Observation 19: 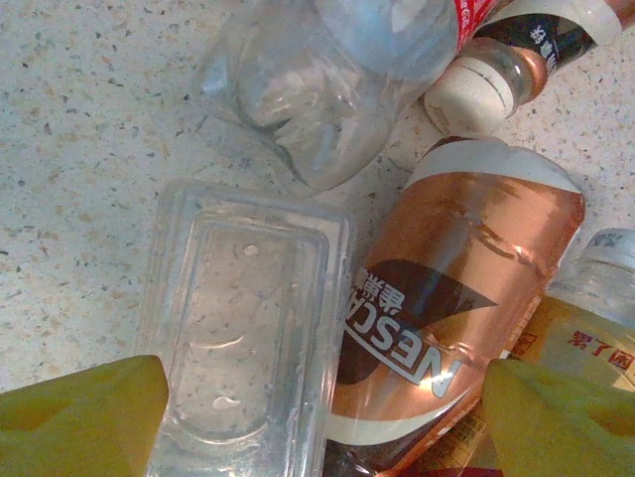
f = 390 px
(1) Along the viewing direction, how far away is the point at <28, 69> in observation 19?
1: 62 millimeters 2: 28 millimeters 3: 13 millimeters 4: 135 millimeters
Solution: 4
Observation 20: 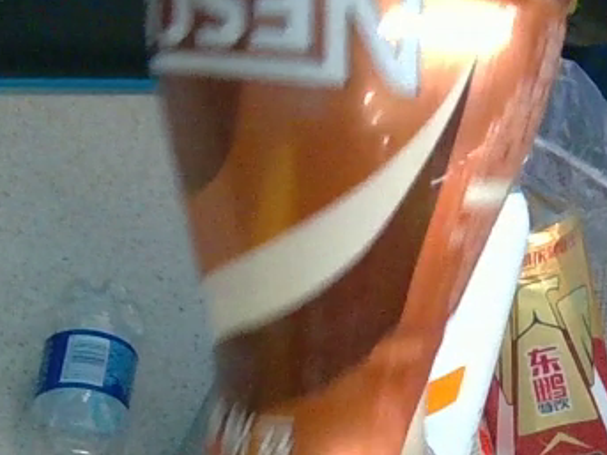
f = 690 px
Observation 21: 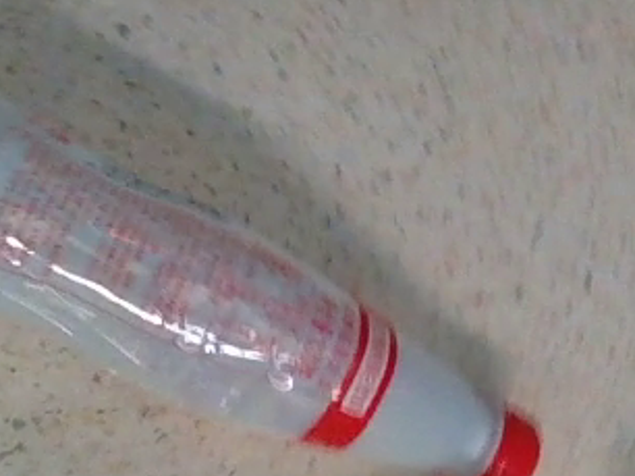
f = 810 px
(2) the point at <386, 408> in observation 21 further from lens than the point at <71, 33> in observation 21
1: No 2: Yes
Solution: 1
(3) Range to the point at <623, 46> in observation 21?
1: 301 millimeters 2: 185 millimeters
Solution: 1
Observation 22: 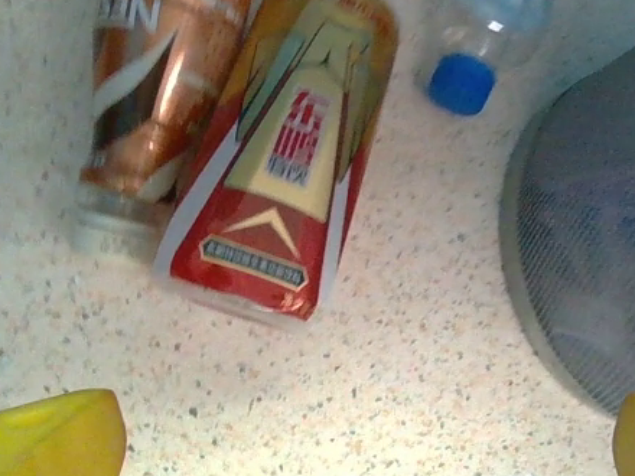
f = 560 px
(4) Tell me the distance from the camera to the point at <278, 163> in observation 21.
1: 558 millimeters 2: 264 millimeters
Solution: 2
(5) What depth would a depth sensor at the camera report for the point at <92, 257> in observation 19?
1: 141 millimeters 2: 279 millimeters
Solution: 1
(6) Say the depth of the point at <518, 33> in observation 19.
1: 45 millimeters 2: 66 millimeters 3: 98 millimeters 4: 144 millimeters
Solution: 4
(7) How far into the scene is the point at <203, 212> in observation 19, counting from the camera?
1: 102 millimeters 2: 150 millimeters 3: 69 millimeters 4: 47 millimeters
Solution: 2
